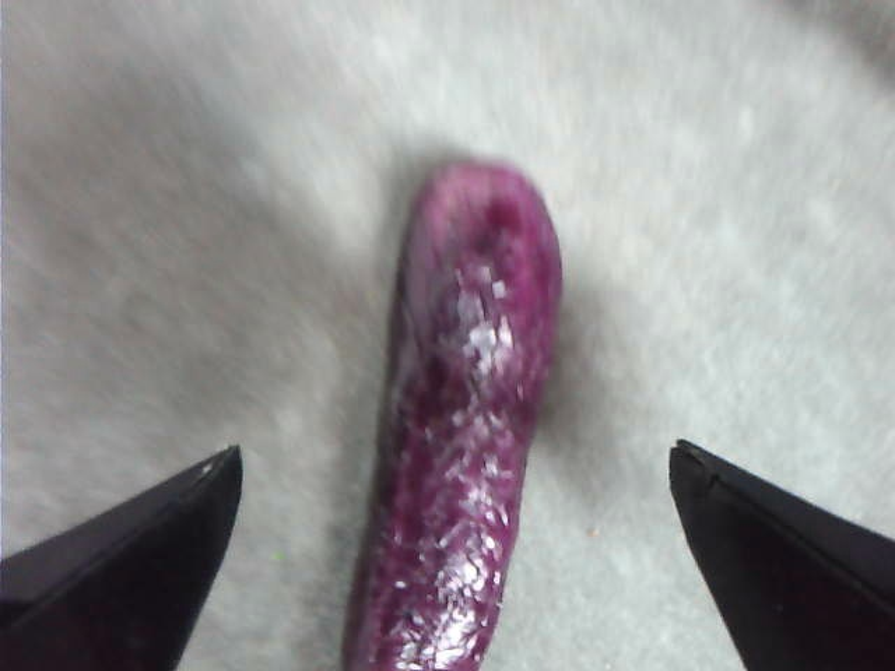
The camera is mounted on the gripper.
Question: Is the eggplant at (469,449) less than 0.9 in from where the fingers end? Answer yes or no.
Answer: yes

